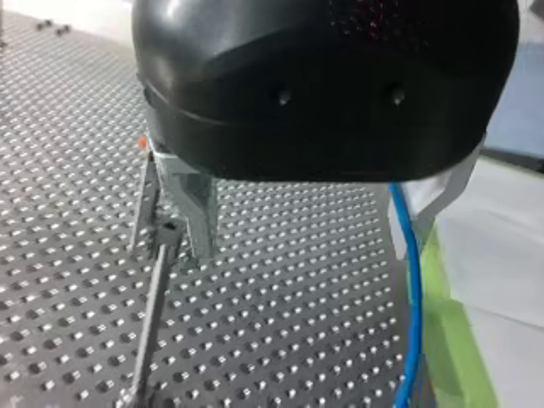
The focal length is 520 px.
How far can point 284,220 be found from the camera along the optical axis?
1.667 feet

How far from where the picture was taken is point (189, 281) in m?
0.393

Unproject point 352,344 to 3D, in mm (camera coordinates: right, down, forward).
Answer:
(60, 104, 381)

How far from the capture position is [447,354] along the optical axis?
1.316ft

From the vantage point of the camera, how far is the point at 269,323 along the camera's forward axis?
38.1 centimetres

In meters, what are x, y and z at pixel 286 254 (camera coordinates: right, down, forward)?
(0.013, 0.045, 0.460)

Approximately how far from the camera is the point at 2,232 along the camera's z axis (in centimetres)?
38.3

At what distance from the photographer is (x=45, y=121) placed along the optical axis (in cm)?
54.7

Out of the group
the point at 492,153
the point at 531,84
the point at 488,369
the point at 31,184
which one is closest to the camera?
the point at 488,369

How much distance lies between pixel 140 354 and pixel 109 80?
1.646 ft

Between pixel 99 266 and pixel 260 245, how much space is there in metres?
0.141

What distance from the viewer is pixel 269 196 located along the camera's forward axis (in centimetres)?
54.0

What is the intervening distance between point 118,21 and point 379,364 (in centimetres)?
70.9

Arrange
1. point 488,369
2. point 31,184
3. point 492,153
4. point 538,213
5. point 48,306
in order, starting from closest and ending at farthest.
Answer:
point 48,306, point 488,369, point 31,184, point 538,213, point 492,153

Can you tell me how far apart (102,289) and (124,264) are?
3.4 centimetres

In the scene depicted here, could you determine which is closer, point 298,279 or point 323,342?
point 323,342

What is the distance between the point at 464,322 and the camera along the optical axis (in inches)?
17.48

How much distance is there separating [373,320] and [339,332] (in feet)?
0.127

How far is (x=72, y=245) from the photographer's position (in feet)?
1.284

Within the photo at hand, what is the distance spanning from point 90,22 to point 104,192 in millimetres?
503

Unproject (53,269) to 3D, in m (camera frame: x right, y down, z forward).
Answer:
(-0.155, 0.046, 0.365)

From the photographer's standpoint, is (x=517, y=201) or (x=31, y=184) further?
(x=517, y=201)

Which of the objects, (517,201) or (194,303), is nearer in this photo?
(194,303)
